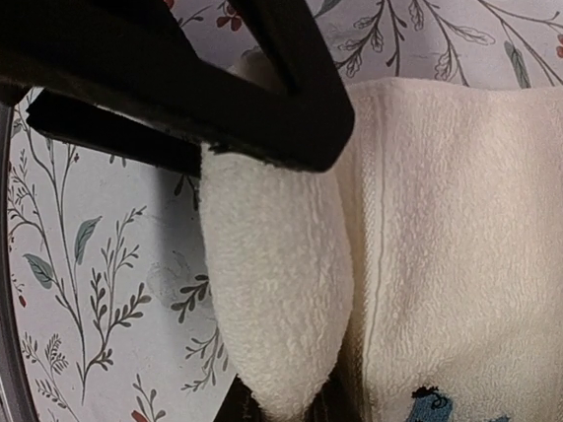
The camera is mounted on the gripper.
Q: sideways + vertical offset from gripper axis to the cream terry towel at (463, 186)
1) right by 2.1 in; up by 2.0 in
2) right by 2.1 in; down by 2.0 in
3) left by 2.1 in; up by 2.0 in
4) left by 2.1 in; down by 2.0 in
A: 1
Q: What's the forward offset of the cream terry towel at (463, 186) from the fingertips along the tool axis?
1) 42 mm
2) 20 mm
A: 2
